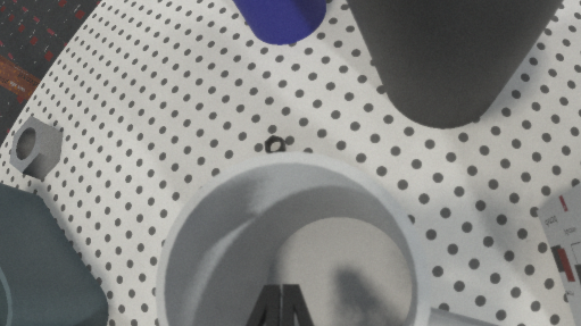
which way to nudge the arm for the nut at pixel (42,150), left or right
left
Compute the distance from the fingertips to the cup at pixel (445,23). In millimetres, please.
85 mm
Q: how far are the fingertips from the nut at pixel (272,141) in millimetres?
106 mm
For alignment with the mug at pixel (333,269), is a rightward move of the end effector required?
yes
